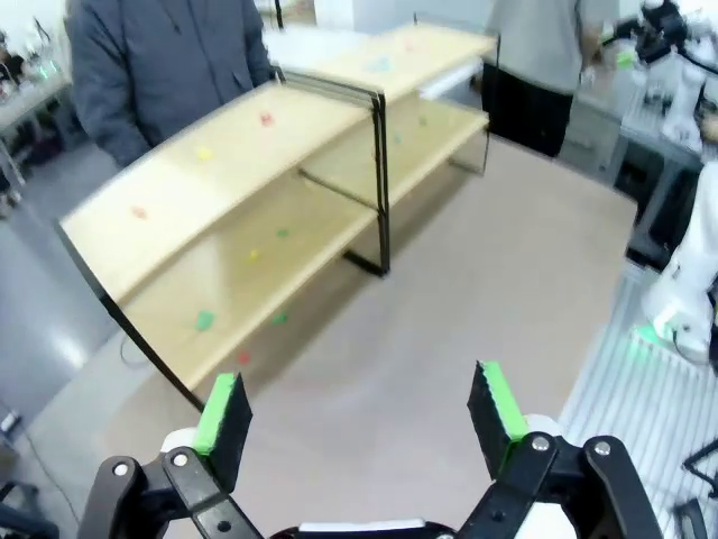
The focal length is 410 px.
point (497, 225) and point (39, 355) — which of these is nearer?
point (497, 225)

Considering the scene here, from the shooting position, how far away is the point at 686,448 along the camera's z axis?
598mm

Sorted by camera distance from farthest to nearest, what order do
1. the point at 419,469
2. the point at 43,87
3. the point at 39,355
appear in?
the point at 43,87 > the point at 39,355 > the point at 419,469

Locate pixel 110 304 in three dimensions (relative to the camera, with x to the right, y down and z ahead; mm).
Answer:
(-243, 29, 348)

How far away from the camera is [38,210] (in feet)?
7.826

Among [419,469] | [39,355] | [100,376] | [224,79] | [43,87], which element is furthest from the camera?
[43,87]

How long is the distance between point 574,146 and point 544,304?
94.33 inches

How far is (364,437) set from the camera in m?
0.576

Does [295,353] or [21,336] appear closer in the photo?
[295,353]

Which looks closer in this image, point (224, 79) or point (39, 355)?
point (224, 79)

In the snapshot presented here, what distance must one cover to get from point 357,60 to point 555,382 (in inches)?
25.21

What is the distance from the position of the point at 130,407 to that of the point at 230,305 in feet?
0.993

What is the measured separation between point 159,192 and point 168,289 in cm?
19.5

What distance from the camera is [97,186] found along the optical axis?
8.062ft

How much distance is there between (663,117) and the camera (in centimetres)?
154.1

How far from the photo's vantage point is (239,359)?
2.218 ft

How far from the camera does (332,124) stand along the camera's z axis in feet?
1.621

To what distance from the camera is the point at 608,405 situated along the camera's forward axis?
0.694m

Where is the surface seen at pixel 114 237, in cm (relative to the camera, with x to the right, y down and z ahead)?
(-26.6, -4.1, 39.0)

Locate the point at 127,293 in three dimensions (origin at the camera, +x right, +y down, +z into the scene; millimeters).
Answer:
(-219, 17, 343)

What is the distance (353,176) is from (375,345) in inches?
11.78

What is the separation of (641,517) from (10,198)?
156.16 inches

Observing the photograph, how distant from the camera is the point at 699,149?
1308 mm
